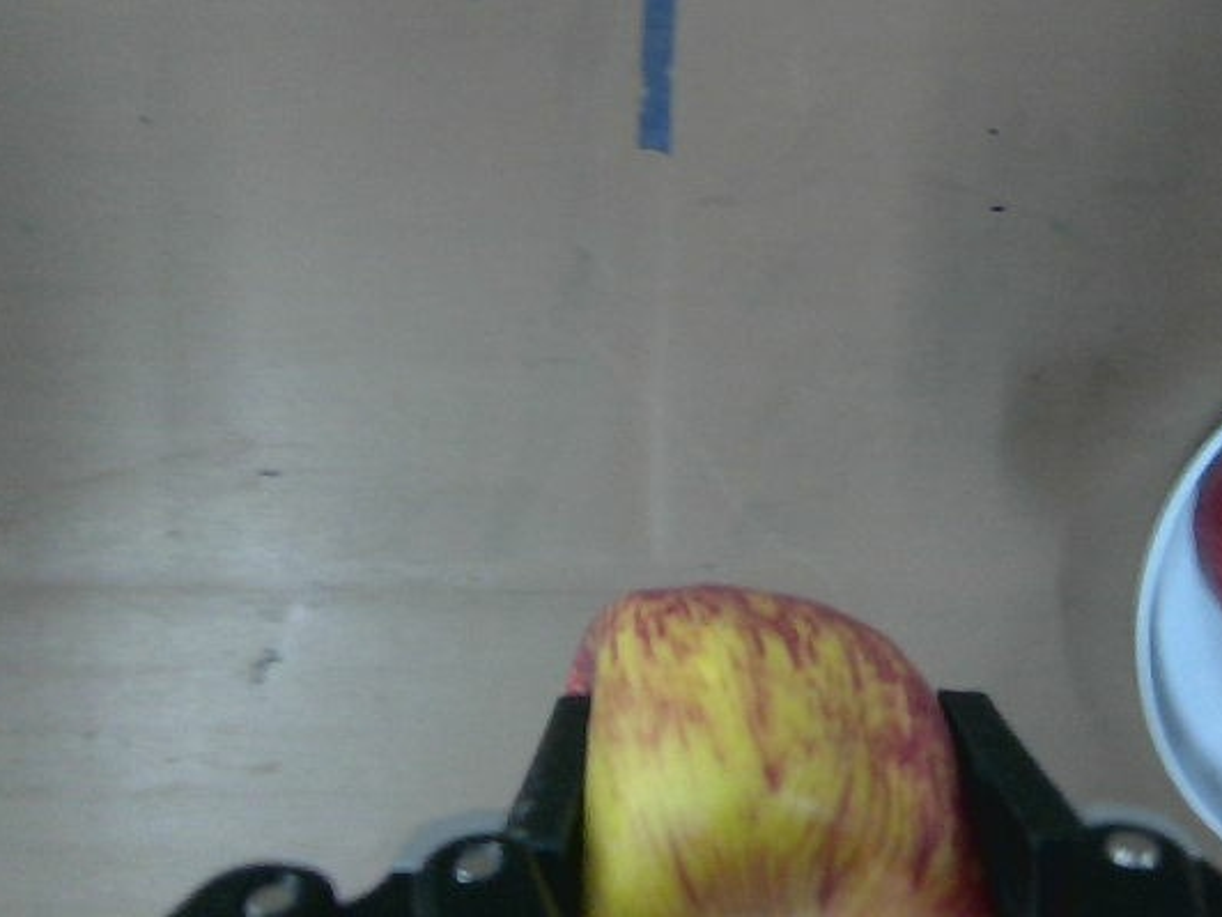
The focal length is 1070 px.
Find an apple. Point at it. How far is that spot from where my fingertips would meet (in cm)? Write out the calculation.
Where the fingertips would meet: pixel (770, 753), depth ≈ 16.0 cm
Apple: pixel (770, 766), depth ≈ 12.1 cm
Ahead = object depth - fingertip depth = 12.1 - 16.0 = -3.9 cm
Right of the fingertips ≈ -0.3 cm
Down from the fingertips ≈ -1.3 cm
Straight-line distance = √(ahead² + right² + down²) = √((-3.9)² + (-0.3)² + (-1.3)²) = 4.1 cm
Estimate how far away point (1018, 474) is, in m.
0.34
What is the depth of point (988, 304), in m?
0.34
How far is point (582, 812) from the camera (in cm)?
13.0
